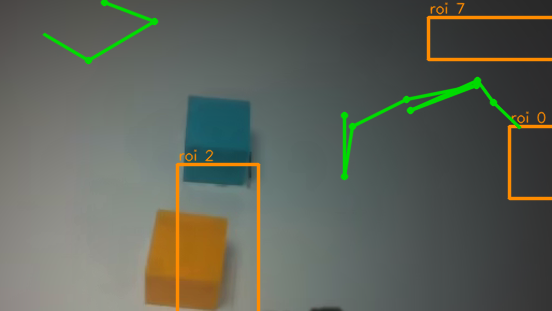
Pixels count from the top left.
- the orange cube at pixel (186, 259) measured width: 41 mm.
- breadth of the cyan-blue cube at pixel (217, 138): 41 mm.
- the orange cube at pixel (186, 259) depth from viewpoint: 349 mm.
